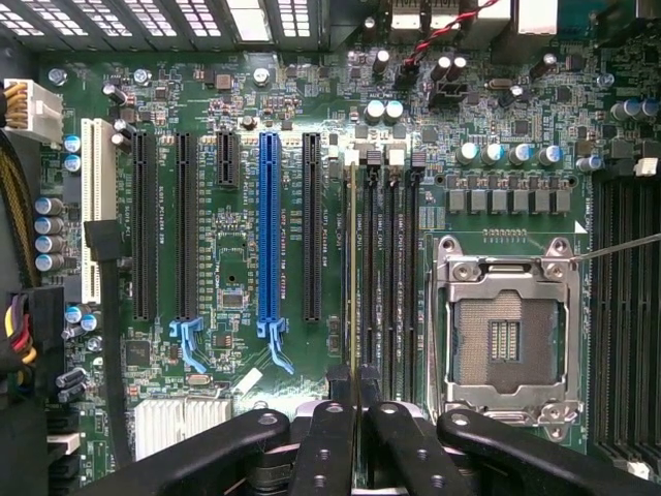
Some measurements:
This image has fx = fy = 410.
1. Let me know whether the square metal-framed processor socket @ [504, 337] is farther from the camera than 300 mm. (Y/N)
N.
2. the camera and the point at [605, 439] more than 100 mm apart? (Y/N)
Y.
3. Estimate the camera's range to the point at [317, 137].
Roughly 192 mm.
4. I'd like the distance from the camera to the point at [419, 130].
Roughly 200 mm.
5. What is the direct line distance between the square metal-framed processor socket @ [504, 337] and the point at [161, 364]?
Roughly 171 mm.
